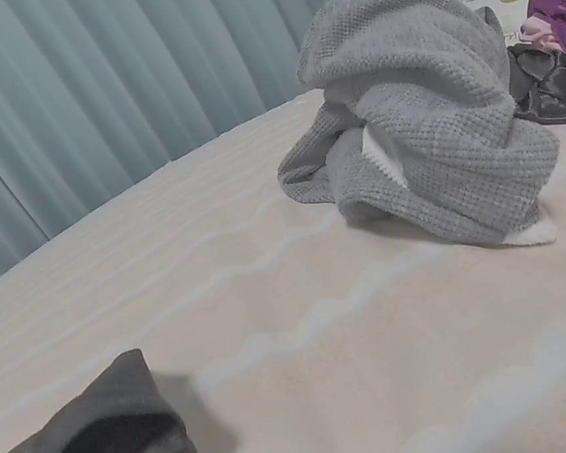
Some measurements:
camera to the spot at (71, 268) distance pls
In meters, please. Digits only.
0.431
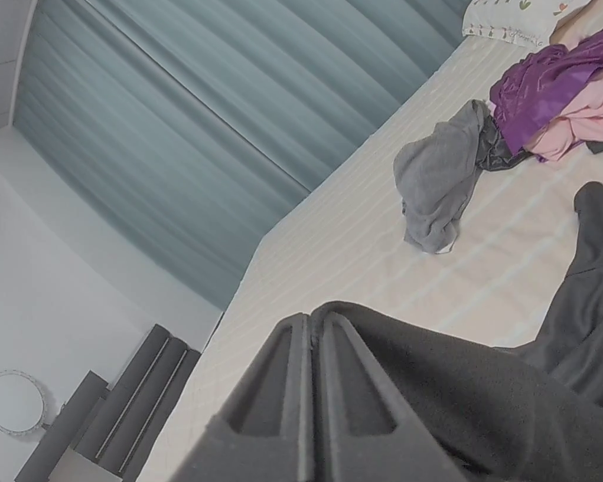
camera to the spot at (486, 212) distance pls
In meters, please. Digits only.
0.450
